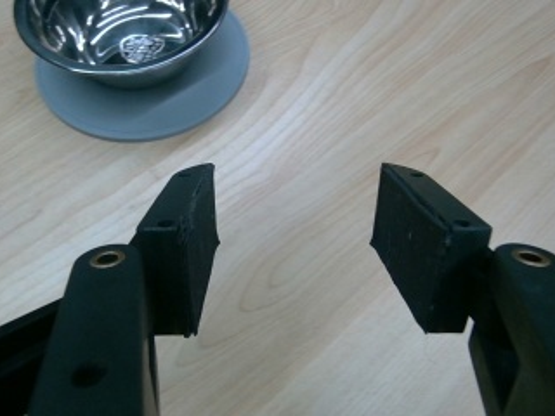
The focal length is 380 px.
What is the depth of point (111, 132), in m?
0.26
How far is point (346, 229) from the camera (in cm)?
24.0
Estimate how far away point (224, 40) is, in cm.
29.5
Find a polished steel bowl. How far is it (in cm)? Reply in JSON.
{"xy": [124, 42], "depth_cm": 28.9}
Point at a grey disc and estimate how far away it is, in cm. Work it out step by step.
Pixel: (117, 115)
Opposite edges: (52, 110), (246, 63)
Apparent size = sqrt((246 - 52)^2 + (110 - 63)^2) = 200 px
True size ≈ 14.3 cm
Depth = focal length * true size / apparent size = 380 * 14.3 / 200 = 27.2 cm
